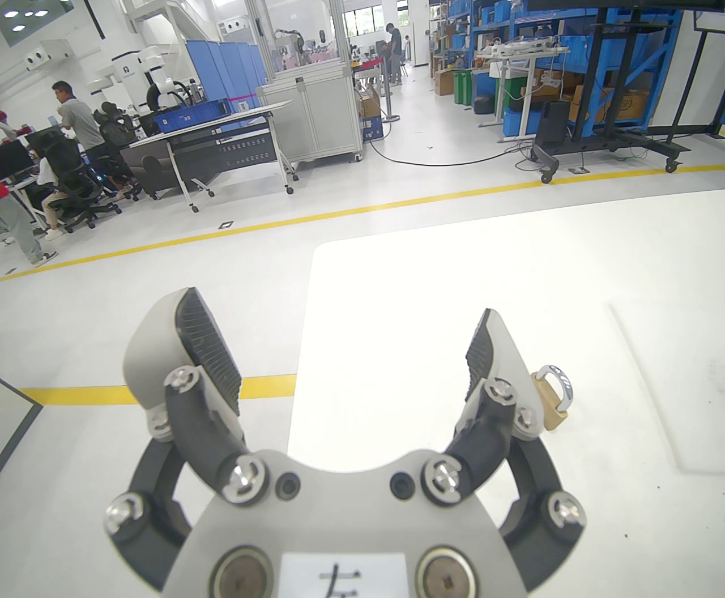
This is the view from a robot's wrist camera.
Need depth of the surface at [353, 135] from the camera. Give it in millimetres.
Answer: Along the camera's viewing axis, the surface at [353, 135] is 2920 millimetres out.
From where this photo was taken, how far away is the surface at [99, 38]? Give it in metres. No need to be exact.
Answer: The surface at [99, 38] is at a depth of 4.65 metres.
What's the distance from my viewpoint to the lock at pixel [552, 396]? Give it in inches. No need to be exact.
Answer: The lock at pixel [552, 396] is at a depth of 10 inches.
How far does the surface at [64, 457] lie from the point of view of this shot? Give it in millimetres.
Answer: Seen from the camera, the surface at [64, 457] lies at a depth of 1167 millimetres.
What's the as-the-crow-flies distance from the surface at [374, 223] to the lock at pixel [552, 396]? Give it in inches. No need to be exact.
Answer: The estimated distance from the lock at pixel [552, 396] to the surface at [374, 223] is 75 inches.
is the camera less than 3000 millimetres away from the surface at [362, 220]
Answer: yep
